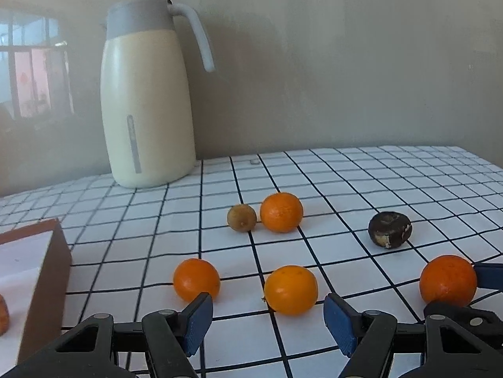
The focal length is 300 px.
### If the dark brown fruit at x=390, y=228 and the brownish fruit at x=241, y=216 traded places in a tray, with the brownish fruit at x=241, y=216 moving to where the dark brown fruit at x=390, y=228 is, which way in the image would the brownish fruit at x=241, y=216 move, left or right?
right

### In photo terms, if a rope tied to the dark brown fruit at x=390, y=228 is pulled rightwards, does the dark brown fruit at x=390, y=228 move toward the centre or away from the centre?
away from the centre

